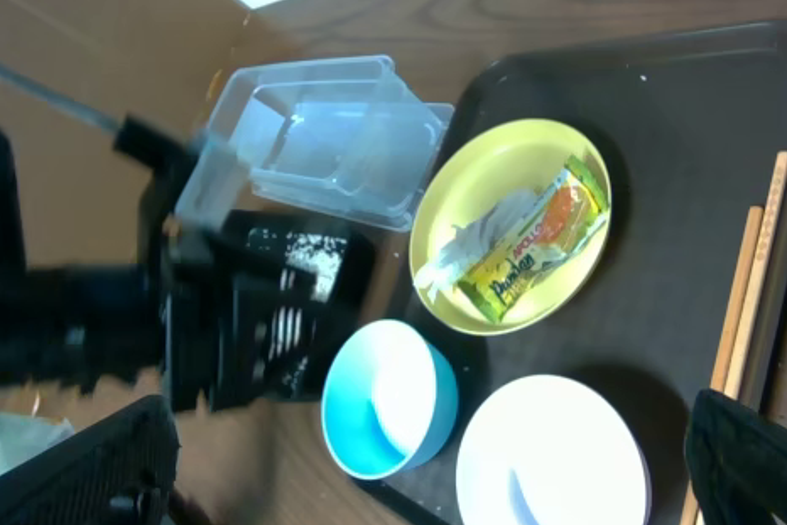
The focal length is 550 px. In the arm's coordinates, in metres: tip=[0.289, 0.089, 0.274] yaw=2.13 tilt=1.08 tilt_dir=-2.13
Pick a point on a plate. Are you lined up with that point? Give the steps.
Plate: pixel (551, 468)
Spot straight below the gripper: (758, 504)
Offset right in the image ~ -0.113 m
Offset up in the image ~ 0.023 m
Image right, in the arm's axes = (cos(yaw), sin(yaw)) = (cos(2.13), sin(2.13)) = (-0.531, 0.848)
Image up, in the arm's axes = (-sin(yaw), cos(yaw)) = (-0.848, -0.531)
Move = offset right * image right + offset up * image up = -0.113 * (-0.531, 0.848) + 0.023 * (-0.848, -0.531) = (0.040, -0.108) m
Target = tip + move = (0.289, 0.089) + (0.040, -0.108) = (0.329, -0.019) m
Distance to move = sqrt(0.040**2 + (-0.108)**2) = 0.115 m
Lined up (within 0.02 m)? 0.115 >= 0.02, so no
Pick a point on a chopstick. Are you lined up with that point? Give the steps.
Chopstick: pixel (769, 227)
Spot straight below the gripper: (758, 504)
Offset right in the image ~ 0.044 m
Offset up in the image ~ 0.148 m
Image right, in the arm's axes = (cos(yaw), sin(yaw)) = (cos(2.13), sin(2.13)) = (-0.531, 0.848)
Image up, in the arm's axes = (-sin(yaw), cos(yaw)) = (-0.848, -0.531)
Move = offset right * image right + offset up * image up = 0.044 * (-0.531, 0.848) + 0.148 * (-0.848, -0.531) = (-0.149, -0.041) m
Target = tip + move = (0.289, 0.089) + (-0.149, -0.041) = (0.140, 0.048) m
Distance to move = sqrt((-0.149)**2 + (-0.041)**2) = 0.155 m
Lined up (within 0.02 m)? 0.155 >= 0.02, so no
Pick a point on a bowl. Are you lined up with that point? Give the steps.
Bowl: pixel (389, 400)
Spot straight below the gripper: (758, 504)
Offset right in the image ~ -0.257 m
Offset up in the image ~ 0.084 m
Image right, in the arm's axes = (cos(yaw), sin(yaw)) = (cos(2.13), sin(2.13)) = (-0.531, 0.848)
Image up, in the arm's axes = (-sin(yaw), cos(yaw)) = (-0.848, -0.531)
Move = offset right * image right + offset up * image up = -0.257 * (-0.531, 0.848) + 0.084 * (-0.848, -0.531) = (0.065, -0.263) m
Target = tip + move = (0.289, 0.089) + (0.065, -0.263) = (0.354, -0.174) m
Distance to move = sqrt(0.065**2 + (-0.263)**2) = 0.271 m
Lined up (within 0.02 m)? 0.271 >= 0.02, so no
